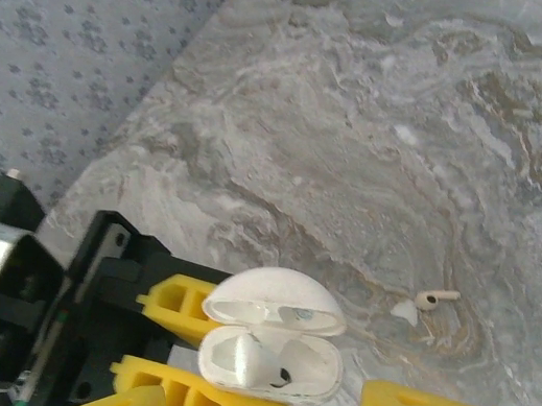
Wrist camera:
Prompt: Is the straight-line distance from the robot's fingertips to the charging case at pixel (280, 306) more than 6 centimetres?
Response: no

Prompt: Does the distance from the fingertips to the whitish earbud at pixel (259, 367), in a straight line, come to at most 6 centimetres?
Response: yes

